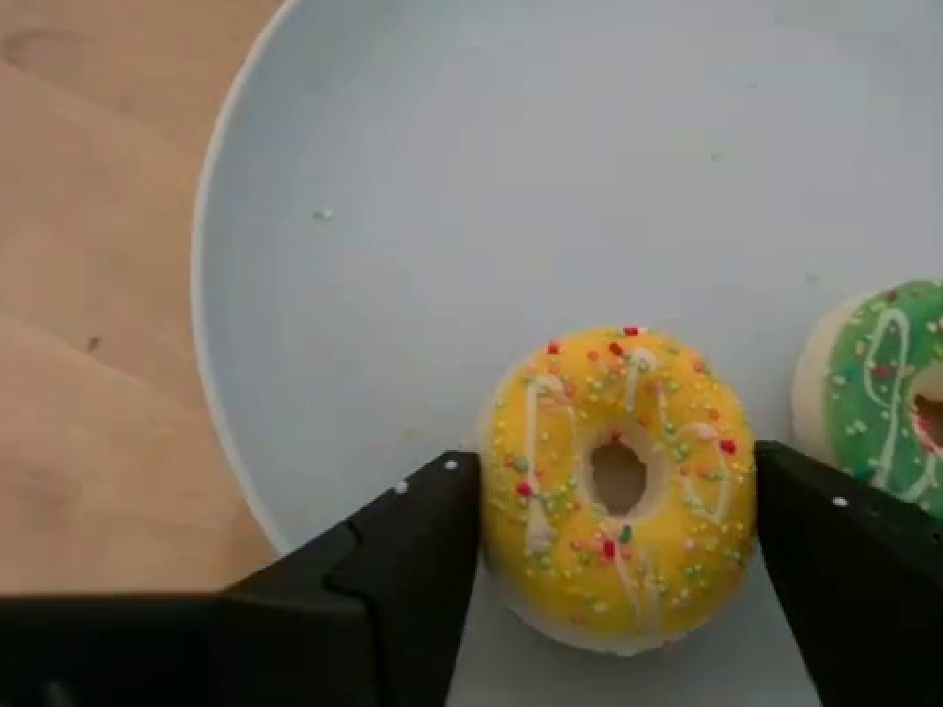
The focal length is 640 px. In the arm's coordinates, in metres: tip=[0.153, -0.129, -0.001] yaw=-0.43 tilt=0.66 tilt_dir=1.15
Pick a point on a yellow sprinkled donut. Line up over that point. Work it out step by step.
Yellow sprinkled donut: at (617, 489)
Spot straight below the gripper: (619, 468)
Error right in the picture ≈ -0.001 m
Error up in the picture ≈ -0.004 m
Picture right, in the arm's axes = (cos(yaw), sin(yaw)) = (cos(-0.43), sin(-0.43)) = (0.909, -0.417)
Picture up, in the arm's axes = (-sin(yaw), cos(yaw)) = (0.417, 0.909)
Move = error right · picture right + error up · picture up = -0.001 · (0.909, -0.417) + (-0.004) · (0.417, 0.909) = (-0.003, -0.003) m
New position = tip + move = (0.153, -0.129) + (-0.003, -0.003) = (0.150, -0.132) m
Distance to move = √((-0.003)² + (-0.003)²) = 0.004 m
Lined up before moving (within 0.02 m)? 0.004 < 0.02, so yes
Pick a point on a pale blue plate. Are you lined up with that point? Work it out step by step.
Pale blue plate: at (714, 136)
Spot straight below the gripper: (619, 468)
Error right in the picture ≈ 0.021 m
Error up in the picture ≈ 0.068 m
Picture right, in the arm's axes = (cos(yaw), sin(yaw)) = (cos(-0.43), sin(-0.43)) = (0.909, -0.417)
Picture up, in the arm's axes = (-sin(yaw), cos(yaw)) = (0.417, 0.909)
Move = error right · picture right + error up · picture up = 0.021 · (0.909, -0.417) + 0.068 · (0.417, 0.909) = (0.047, 0.053) m
New position = tip + move = (0.153, -0.129) + (0.047, 0.053) = (0.200, -0.076) m
Distance to move = √(0.047² + 0.053²) = 0.071 m
Lined up (within 0.02 m)? 0.071 ≥ 0.02, so no
